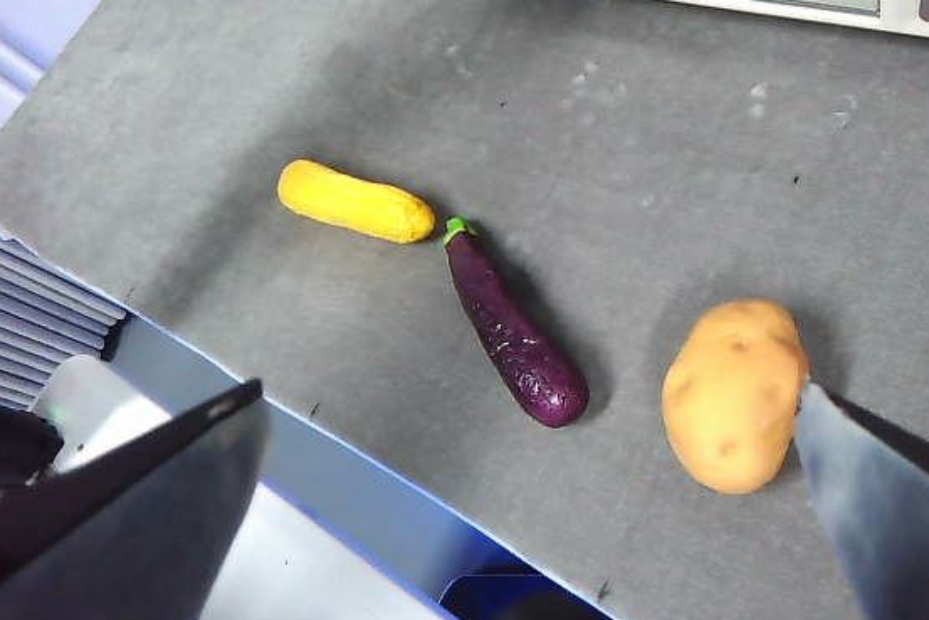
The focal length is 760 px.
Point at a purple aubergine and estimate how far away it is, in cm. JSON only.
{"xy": [514, 331], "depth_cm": 42.2}
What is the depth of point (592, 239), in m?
0.473
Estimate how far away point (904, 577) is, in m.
0.101
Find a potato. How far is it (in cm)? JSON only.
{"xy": [736, 394], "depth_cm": 34.3}
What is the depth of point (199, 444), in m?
0.104
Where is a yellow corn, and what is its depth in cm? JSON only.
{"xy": [356, 200], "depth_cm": 51.6}
